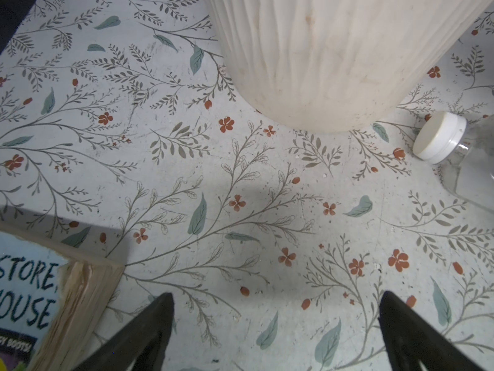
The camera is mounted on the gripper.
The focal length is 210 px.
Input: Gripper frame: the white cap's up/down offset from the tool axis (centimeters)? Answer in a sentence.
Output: Nudge it 5.0 centimetres up.
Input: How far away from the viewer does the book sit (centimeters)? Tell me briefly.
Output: Around 14.1 centimetres.
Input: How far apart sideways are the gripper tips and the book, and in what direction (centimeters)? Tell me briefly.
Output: Best guess: 15.4 centimetres to the left.
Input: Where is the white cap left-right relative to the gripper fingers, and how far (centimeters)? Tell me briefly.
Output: About 13.2 centimetres to the right, I think.
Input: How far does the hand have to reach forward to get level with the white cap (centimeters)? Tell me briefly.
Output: 10.1 centimetres more.
